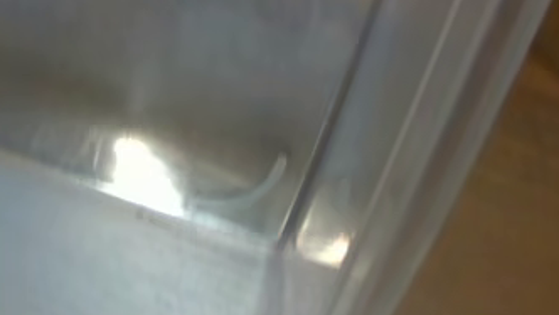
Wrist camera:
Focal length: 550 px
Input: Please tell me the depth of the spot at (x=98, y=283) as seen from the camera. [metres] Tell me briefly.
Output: The distance from the camera to the spot at (x=98, y=283) is 0.206 metres.
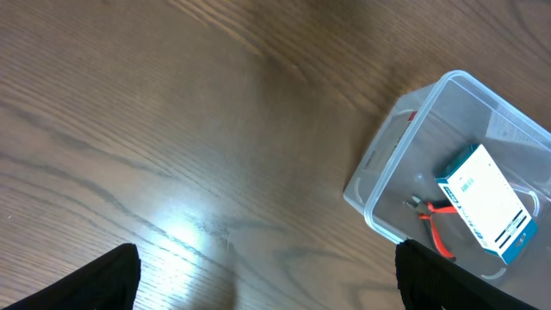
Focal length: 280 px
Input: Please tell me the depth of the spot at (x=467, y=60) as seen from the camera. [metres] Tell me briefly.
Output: The distance from the camera to the spot at (x=467, y=60) is 0.383 metres.
